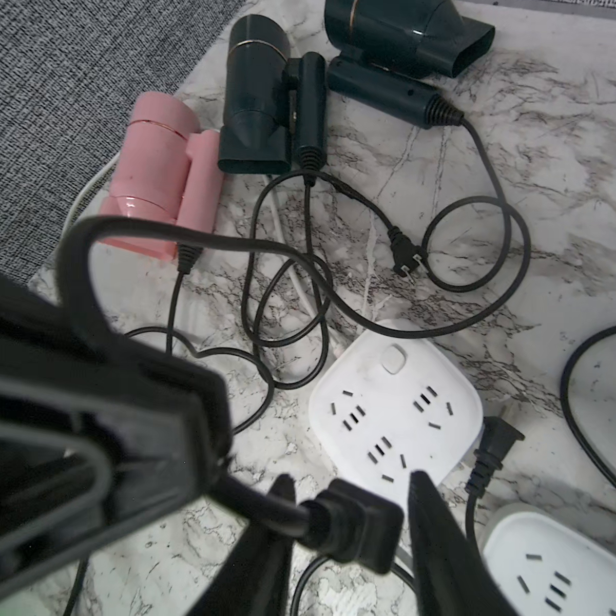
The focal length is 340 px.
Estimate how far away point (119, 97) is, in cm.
49.1
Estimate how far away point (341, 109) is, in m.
0.372
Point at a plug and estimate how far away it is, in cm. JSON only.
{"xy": [409, 255], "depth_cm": 28.0}
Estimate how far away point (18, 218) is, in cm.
45.4
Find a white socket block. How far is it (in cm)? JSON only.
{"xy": [395, 409], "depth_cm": 22.7}
